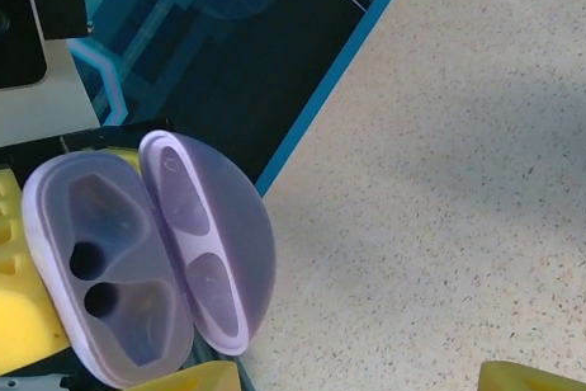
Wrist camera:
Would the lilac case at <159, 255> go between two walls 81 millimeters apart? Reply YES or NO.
YES
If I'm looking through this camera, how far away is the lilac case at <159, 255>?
102 millimeters
